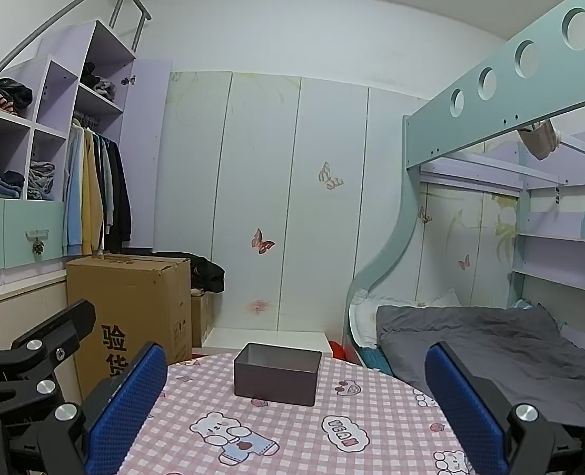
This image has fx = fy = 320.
Query: how far between the spot at pixel column 306, row 459 and the spot at pixel column 109, row 250
A: 1.5 m B: 0.7 m
Result: A: 1.5 m
Query: how far between the spot at pixel column 263, row 414 and the spot at pixel column 201, row 233
A: 1.4 m B: 5.9 m C: 0.7 m D: 2.9 m
Result: A: 1.4 m
Query: how far between the spot at pixel column 437, row 177 and the spot at pixel column 130, row 179
A: 3.1 m B: 1.7 m
Result: B: 1.7 m
Query: Could you estimate how far the spot at pixel column 109, row 250 is from the camera?
A: 0.1 m B: 1.4 m C: 0.3 m D: 0.7 m
Result: B: 1.4 m
Query: How far into the scene is the spot at pixel column 130, row 179, counting from the camera?
A: 1.6 m B: 7.2 m C: 2.7 m D: 4.4 m
Result: A: 1.6 m
